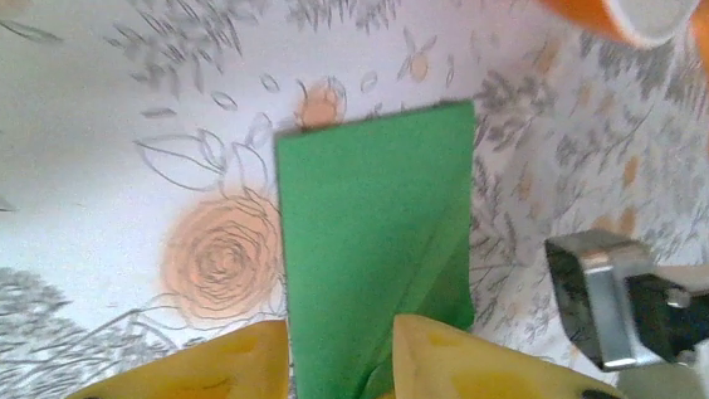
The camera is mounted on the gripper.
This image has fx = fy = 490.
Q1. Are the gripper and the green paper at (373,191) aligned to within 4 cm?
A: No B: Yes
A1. B

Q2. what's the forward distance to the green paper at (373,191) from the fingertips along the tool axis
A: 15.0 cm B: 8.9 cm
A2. B

